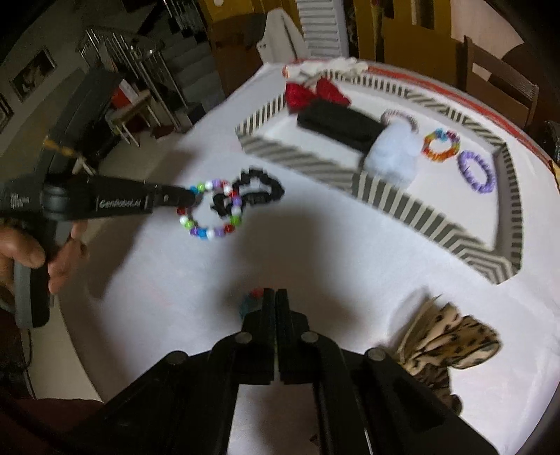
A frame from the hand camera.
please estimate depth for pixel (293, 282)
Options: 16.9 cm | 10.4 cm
16.9 cm
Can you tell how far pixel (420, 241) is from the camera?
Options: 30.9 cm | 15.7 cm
15.7 cm
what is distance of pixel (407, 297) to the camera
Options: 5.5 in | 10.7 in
5.5 in
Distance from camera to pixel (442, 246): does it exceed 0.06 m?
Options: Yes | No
Yes
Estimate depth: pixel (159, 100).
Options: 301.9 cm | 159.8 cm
159.8 cm
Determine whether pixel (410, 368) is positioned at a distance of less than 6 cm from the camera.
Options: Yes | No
No
